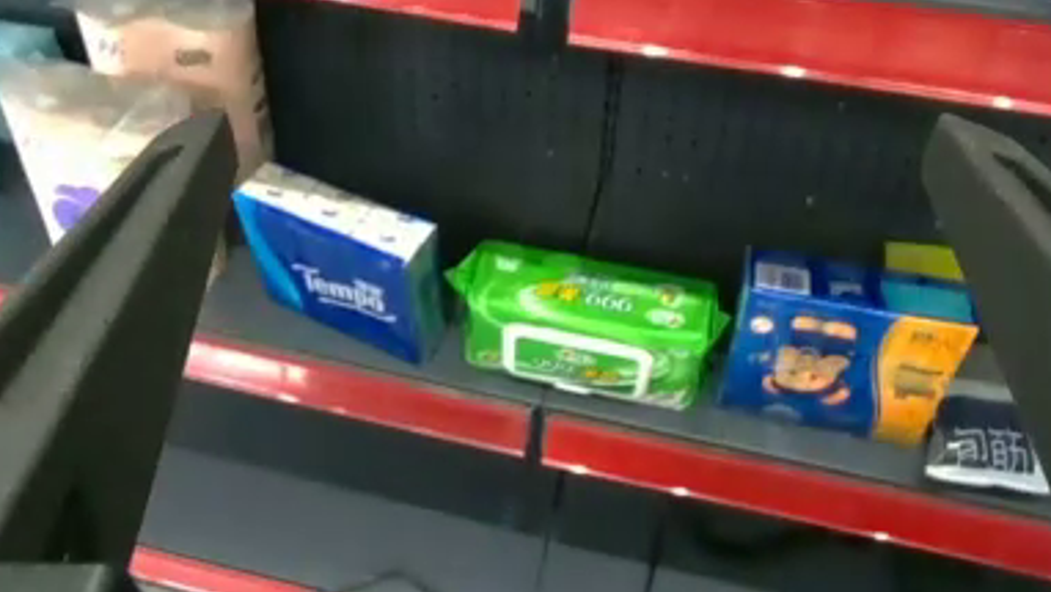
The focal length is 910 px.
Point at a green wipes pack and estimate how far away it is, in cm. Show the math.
Position in the image: (595, 329)
Opposite edges: (466, 301), (709, 350)
Apparent span = √((709 − 466)² + (350 − 301)²) = 248 px
Actual span ≈ 17.4 cm
Depth = focal length × actual span ÷ apparent span = 910 × 17.4 ÷ 248 = 63.8 cm
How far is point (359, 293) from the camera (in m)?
0.662
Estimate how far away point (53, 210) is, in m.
0.696
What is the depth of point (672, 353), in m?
0.636
